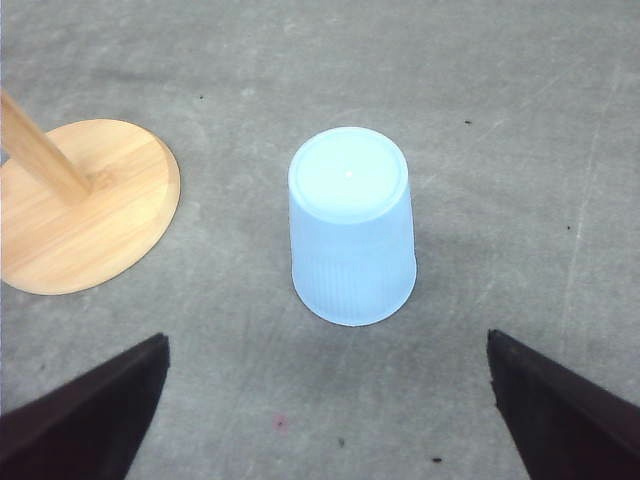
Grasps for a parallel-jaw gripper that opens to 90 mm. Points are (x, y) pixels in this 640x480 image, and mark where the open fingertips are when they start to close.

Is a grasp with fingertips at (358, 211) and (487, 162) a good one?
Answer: No

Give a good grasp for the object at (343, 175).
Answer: [[273, 225], [428, 214]]

